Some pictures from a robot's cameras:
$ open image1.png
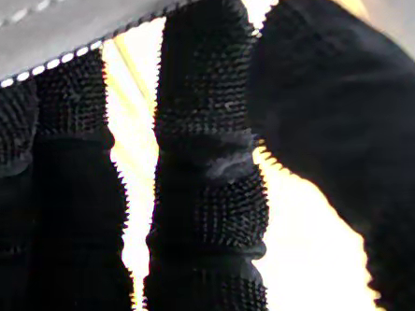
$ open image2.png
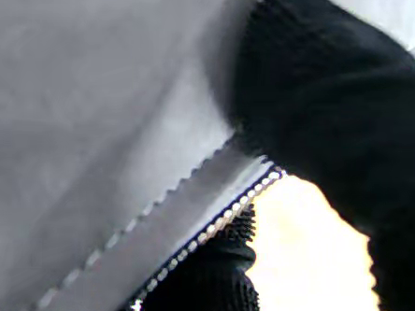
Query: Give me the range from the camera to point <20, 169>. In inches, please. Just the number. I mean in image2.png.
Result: 2.7
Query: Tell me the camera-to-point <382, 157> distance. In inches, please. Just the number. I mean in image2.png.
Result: 2.8
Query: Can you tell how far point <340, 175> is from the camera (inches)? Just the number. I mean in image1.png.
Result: 2.9
